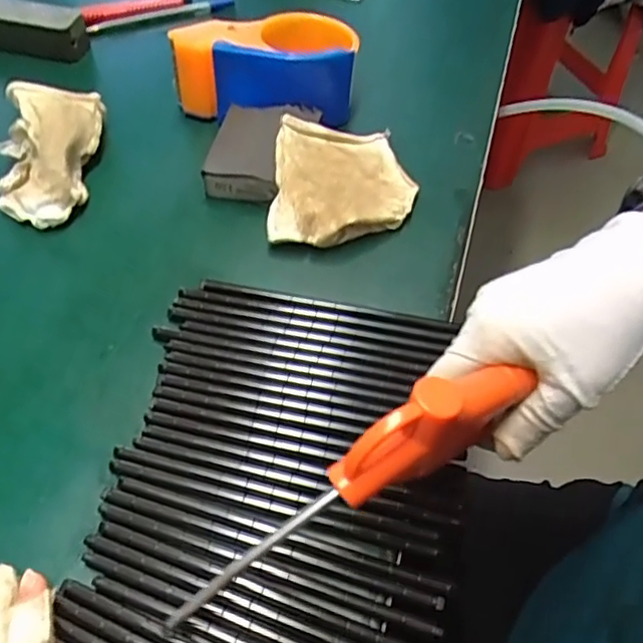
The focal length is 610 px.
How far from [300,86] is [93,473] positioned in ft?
1.057

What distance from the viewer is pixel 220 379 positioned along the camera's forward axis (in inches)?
13.67

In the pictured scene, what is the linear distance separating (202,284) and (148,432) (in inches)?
4.20

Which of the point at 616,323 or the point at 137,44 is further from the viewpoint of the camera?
the point at 137,44

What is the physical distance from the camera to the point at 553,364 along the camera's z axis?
0.257 metres

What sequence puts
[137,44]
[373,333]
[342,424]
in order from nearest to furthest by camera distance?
[342,424]
[373,333]
[137,44]

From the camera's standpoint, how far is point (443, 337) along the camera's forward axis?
367 millimetres

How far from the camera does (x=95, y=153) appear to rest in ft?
1.528

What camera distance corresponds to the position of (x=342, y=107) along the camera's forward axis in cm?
50.0

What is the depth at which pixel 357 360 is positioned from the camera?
35.8cm

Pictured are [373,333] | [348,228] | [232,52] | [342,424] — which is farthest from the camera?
[232,52]

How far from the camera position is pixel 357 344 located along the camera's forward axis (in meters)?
0.364

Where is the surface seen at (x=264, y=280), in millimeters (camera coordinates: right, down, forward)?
(-37, -26, 397)

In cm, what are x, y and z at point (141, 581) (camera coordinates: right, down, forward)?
(-8.5, 12.3, 27.8)

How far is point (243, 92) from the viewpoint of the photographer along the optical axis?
479 mm

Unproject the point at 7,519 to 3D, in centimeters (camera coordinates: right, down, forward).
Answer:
(-15.9, 10.0, 29.9)

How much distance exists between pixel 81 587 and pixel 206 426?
9.9cm

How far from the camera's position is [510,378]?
0.265m

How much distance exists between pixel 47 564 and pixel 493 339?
23.4cm

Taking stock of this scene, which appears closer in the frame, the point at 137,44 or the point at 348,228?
the point at 348,228

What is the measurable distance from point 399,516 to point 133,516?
0.436ft

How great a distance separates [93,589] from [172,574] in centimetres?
3.7
